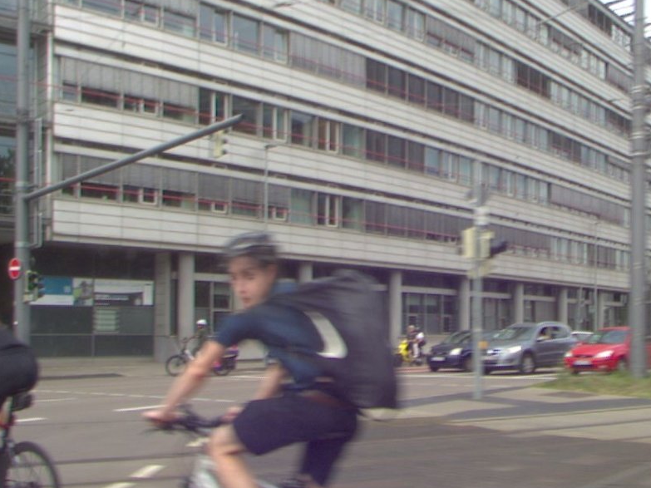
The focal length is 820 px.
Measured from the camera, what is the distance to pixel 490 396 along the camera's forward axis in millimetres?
16476

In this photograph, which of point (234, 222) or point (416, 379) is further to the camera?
point (234, 222)

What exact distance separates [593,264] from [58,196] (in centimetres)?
3882

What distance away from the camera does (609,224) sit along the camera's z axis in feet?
191

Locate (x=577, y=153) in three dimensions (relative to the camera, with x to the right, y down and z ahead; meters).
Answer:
(17.25, -5.98, 55.08)

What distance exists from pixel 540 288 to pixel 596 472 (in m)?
45.8

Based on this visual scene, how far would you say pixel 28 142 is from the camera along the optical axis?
26737mm

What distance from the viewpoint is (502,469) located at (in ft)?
28.7

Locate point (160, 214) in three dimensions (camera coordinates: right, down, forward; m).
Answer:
(-6.10, -1.00, 31.63)

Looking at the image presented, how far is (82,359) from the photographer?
104 ft

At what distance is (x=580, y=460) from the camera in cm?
931

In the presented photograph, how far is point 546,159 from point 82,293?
30.9 m

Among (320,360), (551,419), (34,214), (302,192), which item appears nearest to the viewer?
(320,360)

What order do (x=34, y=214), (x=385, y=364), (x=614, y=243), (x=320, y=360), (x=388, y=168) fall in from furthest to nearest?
(x=614, y=243) → (x=388, y=168) → (x=34, y=214) → (x=320, y=360) → (x=385, y=364)

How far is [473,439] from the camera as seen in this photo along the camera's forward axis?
11319 millimetres

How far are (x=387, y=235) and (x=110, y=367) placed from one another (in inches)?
605

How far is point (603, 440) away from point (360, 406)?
30.0 ft

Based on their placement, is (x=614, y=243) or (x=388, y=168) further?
(x=614, y=243)

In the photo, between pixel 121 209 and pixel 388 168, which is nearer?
pixel 121 209

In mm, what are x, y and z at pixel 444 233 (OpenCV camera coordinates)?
(6356, -531, 42991)

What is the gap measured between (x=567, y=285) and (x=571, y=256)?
197 centimetres

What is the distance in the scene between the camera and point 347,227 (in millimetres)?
39285

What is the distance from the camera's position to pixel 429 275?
43785 mm
